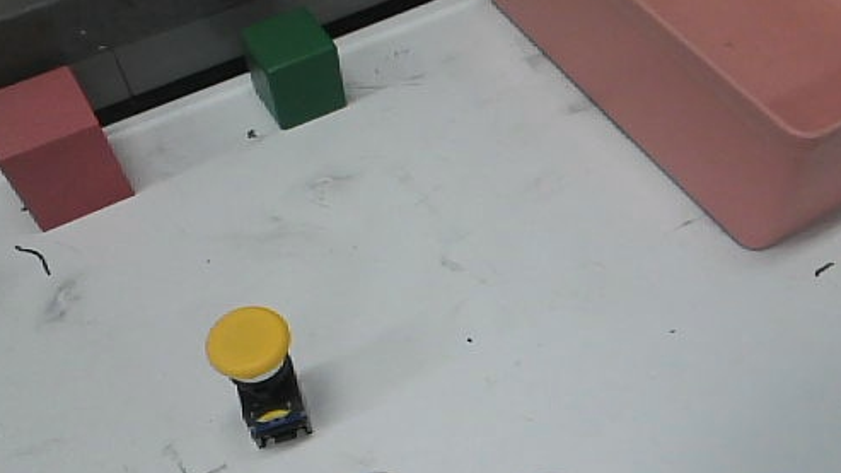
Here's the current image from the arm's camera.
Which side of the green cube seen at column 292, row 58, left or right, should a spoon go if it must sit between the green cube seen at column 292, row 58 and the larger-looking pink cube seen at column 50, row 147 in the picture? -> left
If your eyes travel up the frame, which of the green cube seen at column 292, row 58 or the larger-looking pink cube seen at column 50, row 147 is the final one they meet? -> the green cube
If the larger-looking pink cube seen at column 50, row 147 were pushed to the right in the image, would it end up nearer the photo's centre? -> yes
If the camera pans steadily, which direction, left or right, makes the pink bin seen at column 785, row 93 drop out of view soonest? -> left
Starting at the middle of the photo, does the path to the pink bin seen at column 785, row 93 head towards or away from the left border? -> away from
